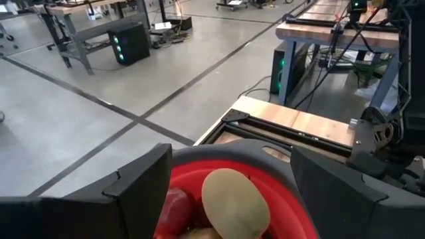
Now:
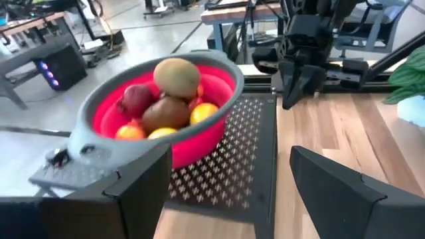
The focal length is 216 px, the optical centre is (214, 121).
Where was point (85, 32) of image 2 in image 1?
[159, 11]
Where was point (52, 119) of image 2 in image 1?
[109, 91]
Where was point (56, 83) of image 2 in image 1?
[122, 58]
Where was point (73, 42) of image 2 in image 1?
[145, 22]
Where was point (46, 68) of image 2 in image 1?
[116, 42]
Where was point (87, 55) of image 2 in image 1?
[155, 35]
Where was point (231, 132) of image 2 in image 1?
out of view
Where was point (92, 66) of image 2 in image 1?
[156, 47]
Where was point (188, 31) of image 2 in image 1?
[256, 31]
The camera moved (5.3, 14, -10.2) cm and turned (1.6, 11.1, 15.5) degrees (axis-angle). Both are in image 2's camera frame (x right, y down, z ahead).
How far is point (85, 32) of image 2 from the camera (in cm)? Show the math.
In image 1: (159, 11)
Lens distortion: small
With the camera's turn undone = (159, 11) rotated by (-1.6, -11.1, -15.5) degrees = (83, 35)
Disparity in y = 35 − 32 = 3 px, too small to triangulate
Estimated depth ≈ 427.2 cm
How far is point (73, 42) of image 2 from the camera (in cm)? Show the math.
In image 1: (145, 22)
Lens distortion: small
With the camera's turn undone = (145, 22) rotated by (-1.6, -11.1, -15.5) degrees = (70, 50)
Disparity in y = 50 − 42 = 8 px, too small to triangulate
Estimated depth ≈ 319.0 cm
